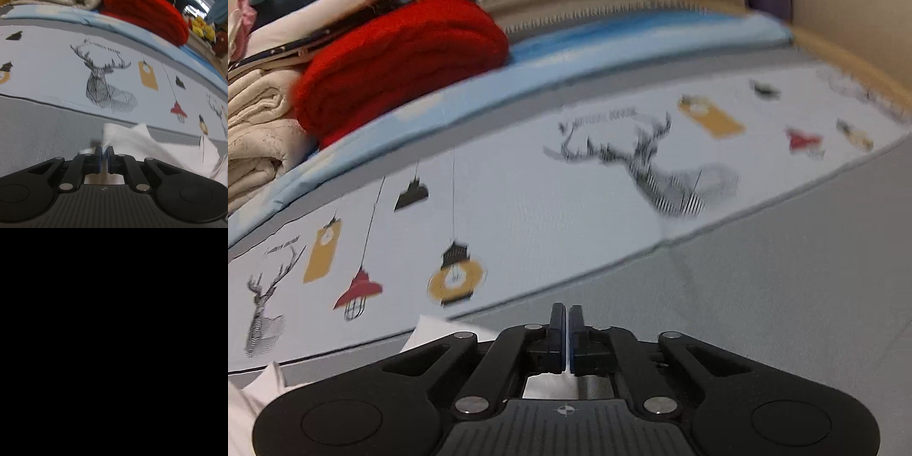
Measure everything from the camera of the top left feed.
The depth of the bed cover seen at (39, 70) is 24.2 cm.
The depth of the surface at (153, 51) is 51.6 cm.
The depth of the surface at (166, 31) is 61.3 cm.
The depth of the surface at (59, 150) is 18.6 cm.
The depth of the surface at (64, 34) is 34.8 cm.
The depth of the surface at (182, 112) is 36.5 cm.
The picture puts the surface at (163, 108) at a depth of 33.3 cm.
From the lens, the surface at (29, 91) is about 21.1 cm away.
